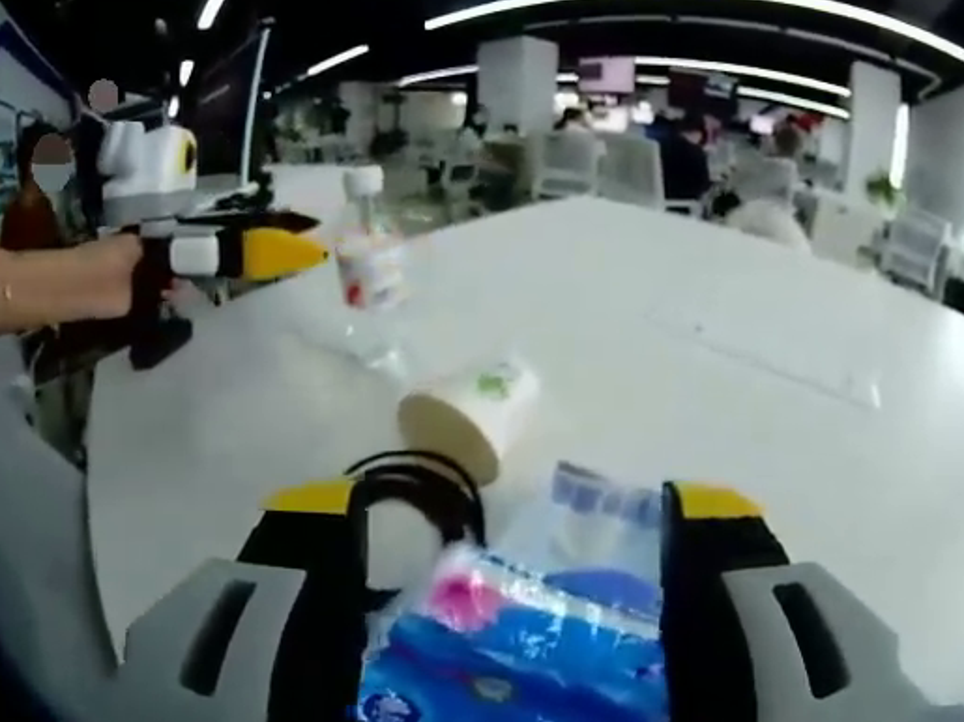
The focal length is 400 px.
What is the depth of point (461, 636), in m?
0.097
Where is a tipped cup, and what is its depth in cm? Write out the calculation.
Location: (470, 399)
Edges: (428, 384), (519, 432)
Span in the image = √((519 − 428)² + (432 − 384)²) = 103 px
Real span ≈ 6.1 cm
Distance from the camera = focal length × real span / span in the image = 400 × 6.1 / 103 = 23.7 cm
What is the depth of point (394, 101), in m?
5.171
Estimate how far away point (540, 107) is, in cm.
526.5
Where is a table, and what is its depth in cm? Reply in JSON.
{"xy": [785, 414], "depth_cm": 28.1}
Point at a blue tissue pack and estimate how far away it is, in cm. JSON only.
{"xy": [513, 648], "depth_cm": 11.4}
